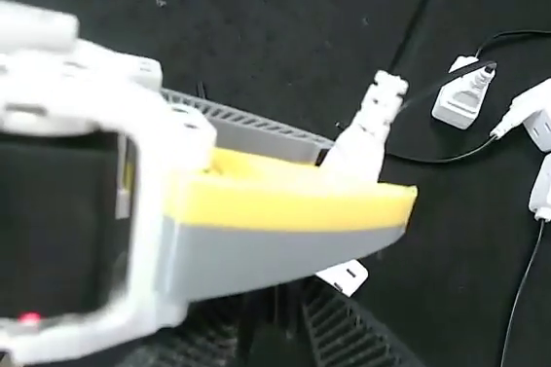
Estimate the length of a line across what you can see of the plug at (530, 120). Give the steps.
True span ≈ 4.6 cm
Edges: (517, 97), (548, 151)
Span in the image = √((548 - 517)² + (151 - 97)²) = 62 px
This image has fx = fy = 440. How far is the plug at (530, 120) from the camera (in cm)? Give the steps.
Distance from the camera = focal length · true span / span in the image = 440 · 4.6 / 62 = 32.6 cm
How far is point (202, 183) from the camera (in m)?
0.070
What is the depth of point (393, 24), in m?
0.349
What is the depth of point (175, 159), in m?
0.070
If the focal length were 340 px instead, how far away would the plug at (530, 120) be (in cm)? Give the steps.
Distance from the camera = focal length · true span / span in the image = 340 · 4.6 / 62 = 25.2 cm
